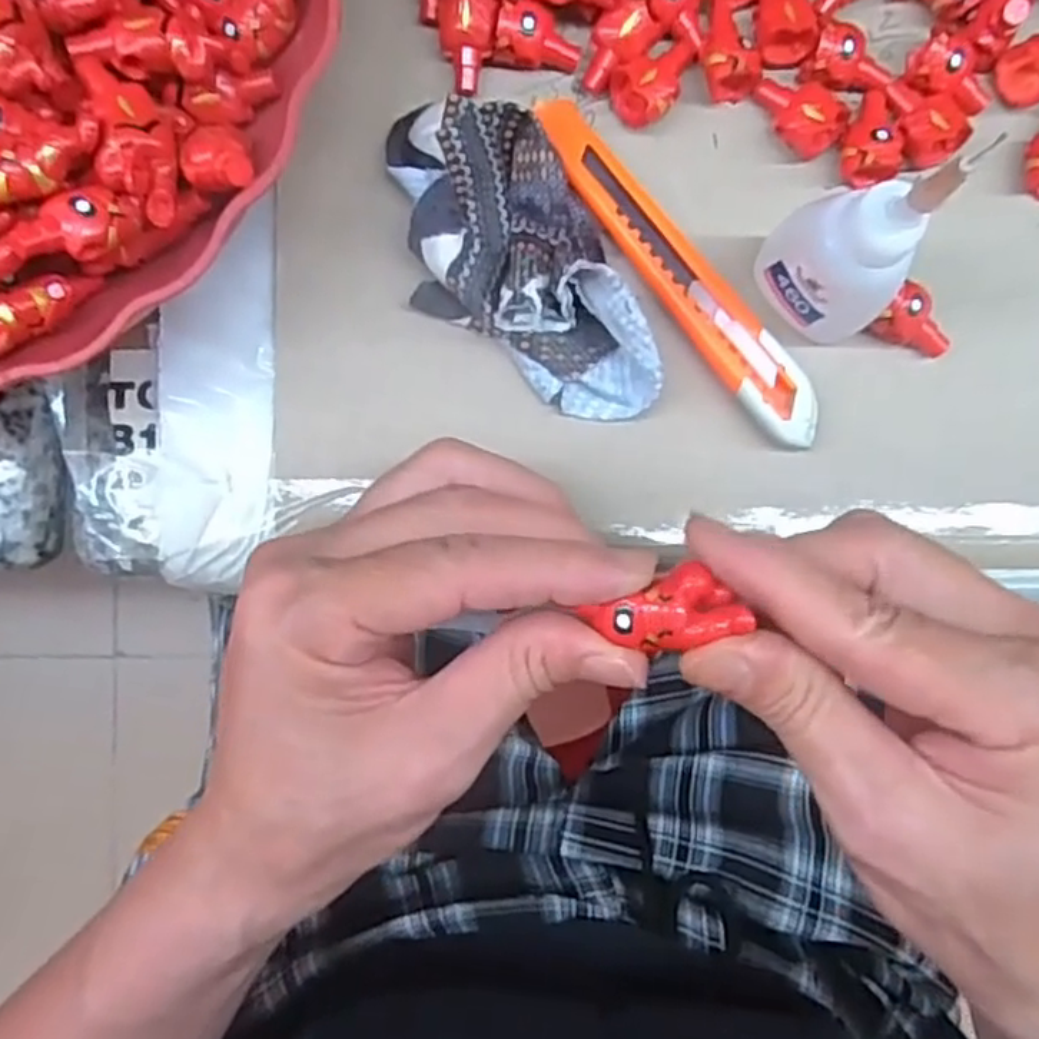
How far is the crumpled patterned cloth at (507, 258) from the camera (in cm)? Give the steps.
Edge pixels: (437, 101), (609, 422)
Physical size parallel to the image plane ≈ 10.0 cm
Apparent size = sqrt((609 - 437)^2 + (422 - 101)^2) = 364 px
Focal length ≈ 900 px
Distance from the camera = focal length * physical size / apparent size = 900 * 10.0 / 364 = 24.7 cm
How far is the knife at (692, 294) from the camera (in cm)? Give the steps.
Edge pixels: (533, 109), (814, 438)
Physical size parallel to the image plane ≈ 12.2 cm
Apparent size = sqrt((814 - 533)^2 + (438 - 109)^2) = 433 px
Distance from the camera = focal length * physical size / apparent size = 900 * 12.2 / 433 = 25.4 cm
